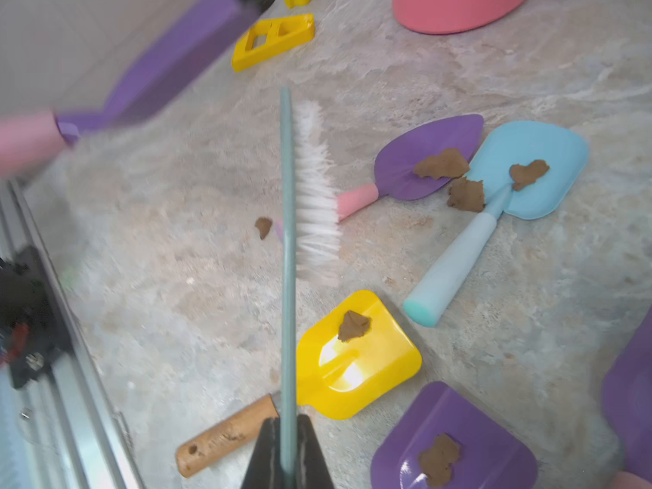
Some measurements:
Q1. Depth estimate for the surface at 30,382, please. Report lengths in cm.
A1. 26.9 centimeters

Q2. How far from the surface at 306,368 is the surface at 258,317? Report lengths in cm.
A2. 6.7 centimeters

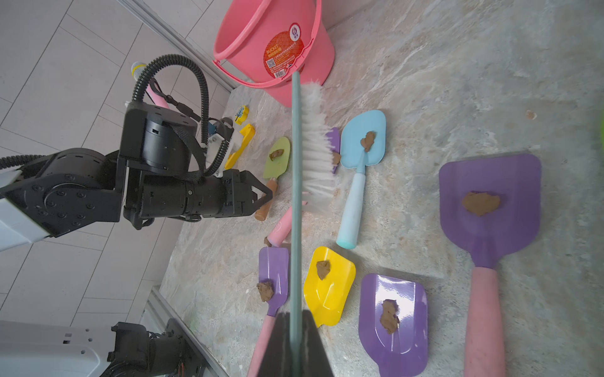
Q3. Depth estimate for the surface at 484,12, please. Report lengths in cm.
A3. 28.1 centimeters

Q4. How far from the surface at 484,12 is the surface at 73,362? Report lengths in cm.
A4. 74.9 centimeters

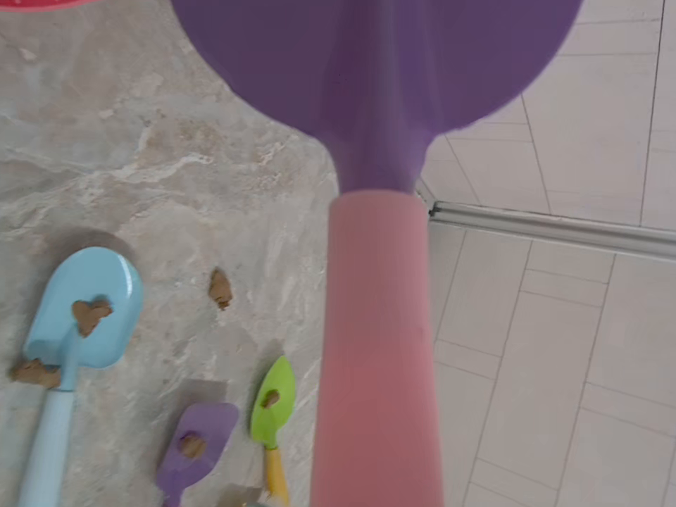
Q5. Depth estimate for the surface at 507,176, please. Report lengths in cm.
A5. 69.7 centimeters

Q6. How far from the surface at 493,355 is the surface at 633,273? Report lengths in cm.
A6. 24.8 centimeters

